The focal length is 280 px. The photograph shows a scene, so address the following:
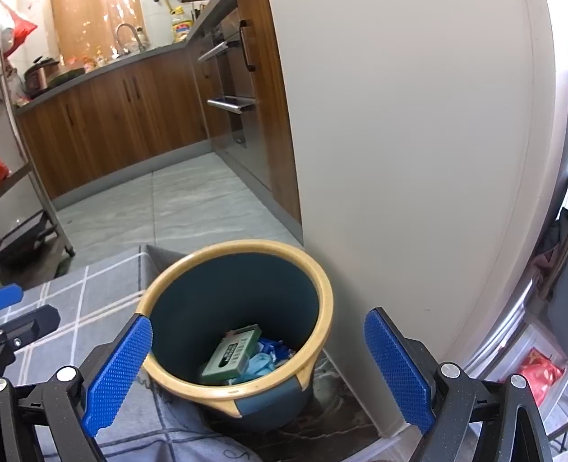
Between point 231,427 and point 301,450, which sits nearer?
point 301,450

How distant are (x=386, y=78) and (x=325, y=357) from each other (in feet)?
1.64

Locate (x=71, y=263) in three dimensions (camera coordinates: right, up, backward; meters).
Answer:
(-0.884, -0.132, -0.908)

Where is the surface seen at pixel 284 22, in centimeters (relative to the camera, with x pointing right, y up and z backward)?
(0.7, 24.0, -25.5)

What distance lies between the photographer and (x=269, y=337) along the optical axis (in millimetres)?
492

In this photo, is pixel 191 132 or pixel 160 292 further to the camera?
pixel 191 132

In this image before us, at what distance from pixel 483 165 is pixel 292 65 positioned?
0.793 feet

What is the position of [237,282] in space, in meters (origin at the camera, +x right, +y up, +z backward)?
(-0.076, -0.084, -0.449)

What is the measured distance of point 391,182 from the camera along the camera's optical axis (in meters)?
0.22

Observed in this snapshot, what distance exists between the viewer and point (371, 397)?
0.38 metres

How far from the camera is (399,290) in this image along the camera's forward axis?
251 mm

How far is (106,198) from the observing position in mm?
1424

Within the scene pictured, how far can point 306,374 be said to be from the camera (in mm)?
247

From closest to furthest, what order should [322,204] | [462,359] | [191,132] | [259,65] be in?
[462,359]
[322,204]
[259,65]
[191,132]

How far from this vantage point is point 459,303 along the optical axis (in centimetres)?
17.9

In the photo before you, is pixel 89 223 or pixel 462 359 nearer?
pixel 462 359

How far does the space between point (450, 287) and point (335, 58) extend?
21.7 cm

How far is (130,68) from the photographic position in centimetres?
128.4

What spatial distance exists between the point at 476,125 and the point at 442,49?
0.05m

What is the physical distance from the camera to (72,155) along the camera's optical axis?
1351 mm

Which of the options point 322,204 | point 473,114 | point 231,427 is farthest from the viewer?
point 231,427

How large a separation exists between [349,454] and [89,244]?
1.23 m

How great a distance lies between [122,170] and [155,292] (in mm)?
1553
